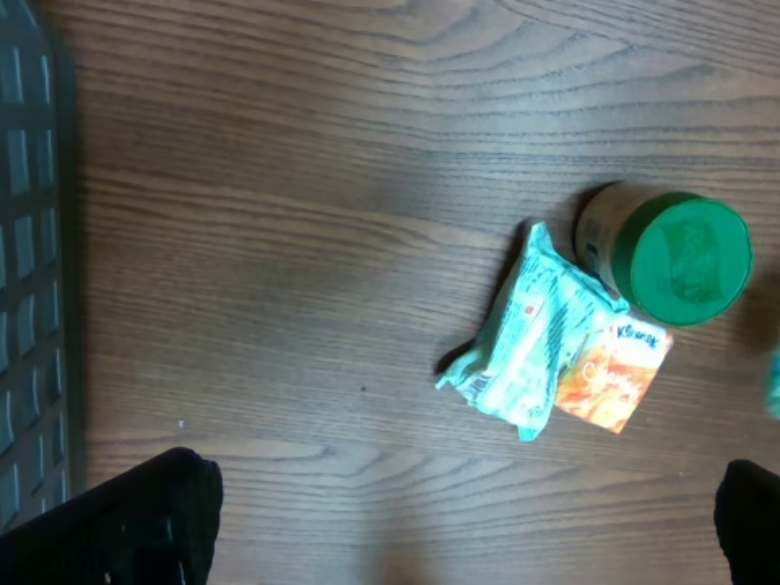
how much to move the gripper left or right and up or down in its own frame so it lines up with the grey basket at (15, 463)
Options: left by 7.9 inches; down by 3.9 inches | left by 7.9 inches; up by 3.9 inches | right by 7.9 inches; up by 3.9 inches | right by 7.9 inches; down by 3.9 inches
left by 7.9 inches; down by 3.9 inches
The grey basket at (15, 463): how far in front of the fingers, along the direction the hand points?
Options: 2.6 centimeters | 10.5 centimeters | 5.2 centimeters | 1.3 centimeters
10.5 centimeters
